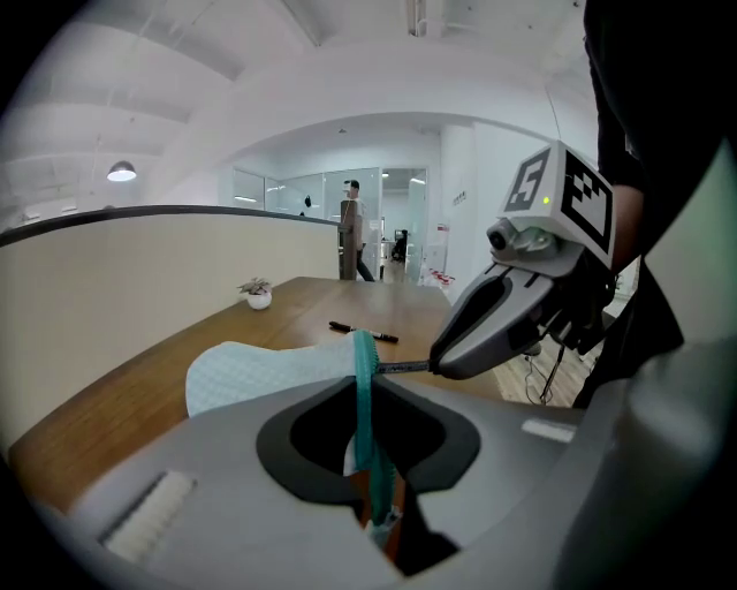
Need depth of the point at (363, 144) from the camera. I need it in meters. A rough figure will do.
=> Somewhere near 2.85 m.
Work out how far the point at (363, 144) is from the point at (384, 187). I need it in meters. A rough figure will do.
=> About 1.01 m.
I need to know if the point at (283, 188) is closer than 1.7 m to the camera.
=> No
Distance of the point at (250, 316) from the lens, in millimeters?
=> Maybe 376 mm.
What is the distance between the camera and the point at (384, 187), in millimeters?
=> I'd say 3534 mm.
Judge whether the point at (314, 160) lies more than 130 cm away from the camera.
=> Yes
